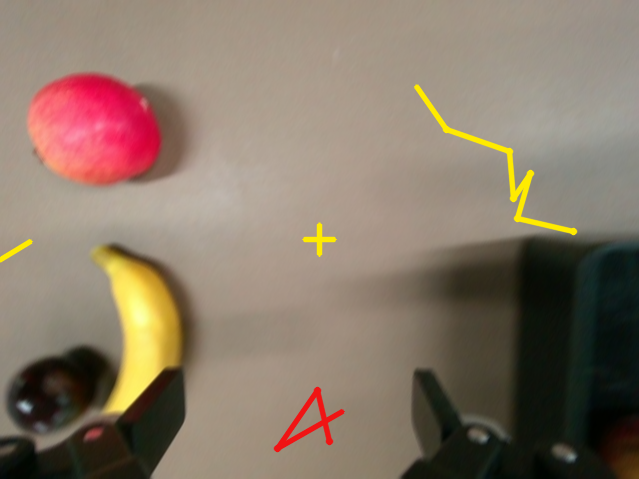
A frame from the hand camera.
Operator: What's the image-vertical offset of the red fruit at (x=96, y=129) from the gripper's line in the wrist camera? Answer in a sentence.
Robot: For the arm to point straight at the red fruit at (x=96, y=129), its up/down shift in the gripper's own frame is 0.127 m up.
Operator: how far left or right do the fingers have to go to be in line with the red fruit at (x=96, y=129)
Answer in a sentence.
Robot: Measured sideways from the fingers, the position of the red fruit at (x=96, y=129) is 0.133 m left.
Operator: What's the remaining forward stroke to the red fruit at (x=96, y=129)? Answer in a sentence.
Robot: Ignoring sideways offset, the red fruit at (x=96, y=129) is ahead of the fingertips along the gripper's axis by 0.089 m.
